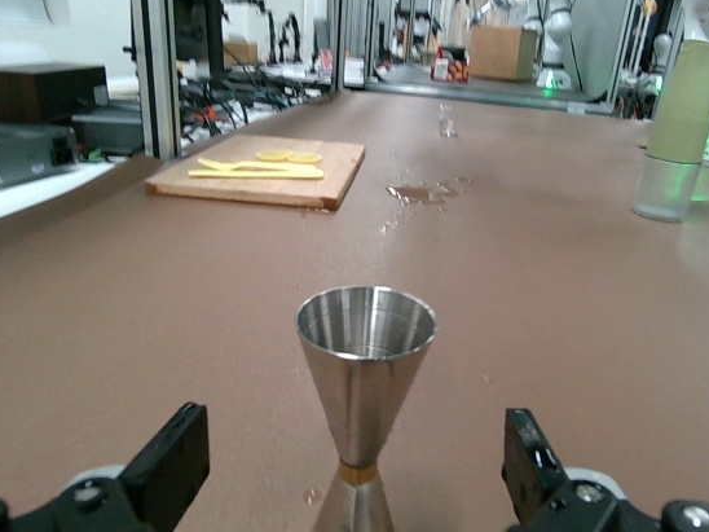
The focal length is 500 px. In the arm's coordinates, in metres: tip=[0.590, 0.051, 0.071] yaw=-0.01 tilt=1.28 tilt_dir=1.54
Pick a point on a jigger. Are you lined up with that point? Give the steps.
Jigger: at (365, 390)
Spot straight below the gripper: (358, 416)
Offset right in the image: about 0.002 m
Offset up in the image: about -0.002 m
Image right, in the arm's axes = (cos(yaw), sin(yaw)) = (cos(-0.01), sin(-0.01)) = (1.000, -0.010)
Image up, in the arm's axes = (-sin(yaw), cos(yaw)) = (0.010, 1.000)
Move = offset right * image right + offset up * image up = 0.002 * (1.000, -0.010) + (-0.002) * (0.010, 1.000) = (0.002, -0.002) m
Goal = tip + move = (0.590, 0.051) + (0.002, -0.002) = (0.592, 0.049) m
Length of the move = sqrt(0.002^2 + (-0.002)^2) = 0.003 m
Lined up (within 0.02 m)? 0.003 < 0.02, so yes
